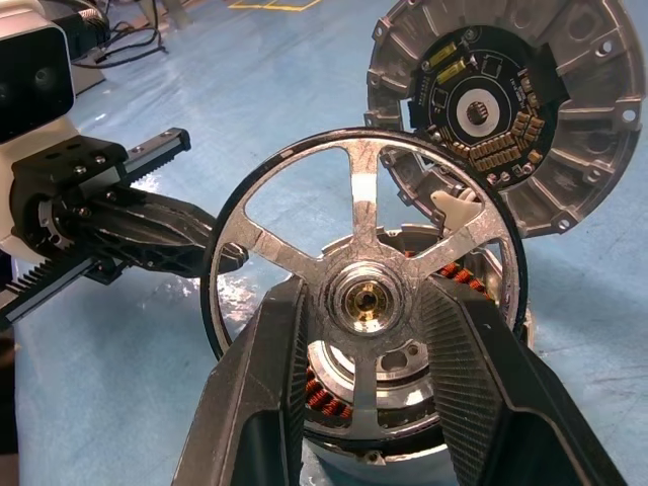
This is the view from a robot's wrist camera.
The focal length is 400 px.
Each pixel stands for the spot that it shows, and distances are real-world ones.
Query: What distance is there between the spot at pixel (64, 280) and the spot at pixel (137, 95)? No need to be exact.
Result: 431 millimetres
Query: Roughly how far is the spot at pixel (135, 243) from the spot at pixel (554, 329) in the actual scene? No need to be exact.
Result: My estimate is 169 millimetres.
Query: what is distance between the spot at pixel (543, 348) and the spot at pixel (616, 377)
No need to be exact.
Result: Close to 23 millimetres.
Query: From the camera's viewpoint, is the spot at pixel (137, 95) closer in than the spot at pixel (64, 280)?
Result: no
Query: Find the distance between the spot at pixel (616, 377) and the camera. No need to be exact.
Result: Maybe 138 millimetres.
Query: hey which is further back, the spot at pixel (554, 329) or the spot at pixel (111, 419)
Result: the spot at pixel (111, 419)
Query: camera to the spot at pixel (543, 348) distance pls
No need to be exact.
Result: 152 millimetres or so.
